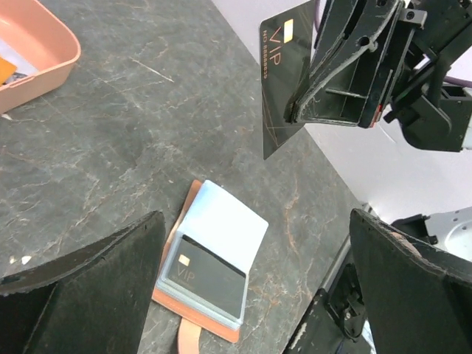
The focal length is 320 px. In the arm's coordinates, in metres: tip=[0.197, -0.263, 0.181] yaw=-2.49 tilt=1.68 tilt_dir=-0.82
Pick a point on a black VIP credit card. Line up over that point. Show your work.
Black VIP credit card: at (201, 272)
Where the gripper would land: (104, 331)
Gap right in the picture: about 0.065 m
Gap up in the picture: about 0.069 m
Picture right, in the arm's axes = (cos(yaw), sin(yaw)) = (cos(-2.49), sin(-2.49)) = (-0.795, -0.606)
Picture up, in the arm's axes = (-sin(yaw), cos(yaw)) = (0.606, -0.795)
Move = gap right * picture right + gap up * picture up = 0.065 * (-0.795, -0.606) + 0.069 * (0.606, -0.795) = (-0.010, -0.094) m
New position = tip + move = (0.197, -0.263) + (-0.010, -0.094) = (0.187, -0.357) m
Length of the move = sqrt((-0.010)^2 + (-0.094)^2) = 0.095 m
Already lined up (within 0.02 m)? 0.095 >= 0.02, so no
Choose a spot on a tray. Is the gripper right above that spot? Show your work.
Tray: at (19, 20)
Where the gripper would land: (104, 331)
Gap right in the picture: about -0.188 m
Gap up in the picture: about 0.239 m
Picture right, in the arm's axes = (cos(yaw), sin(yaw)) = (cos(-2.49), sin(-2.49)) = (-0.795, -0.606)
Picture up, in the arm's axes = (-sin(yaw), cos(yaw)) = (0.606, -0.795)
Move = gap right * picture right + gap up * picture up = -0.188 * (-0.795, -0.606) + 0.239 * (0.606, -0.795) = (0.294, -0.076) m
New position = tip + move = (0.197, -0.263) + (0.294, -0.076) = (0.491, -0.339) m
Length of the move = sqrt(0.294^2 + (-0.076)^2) = 0.304 m
Lined up (within 0.02 m)? 0.304 >= 0.02, so no
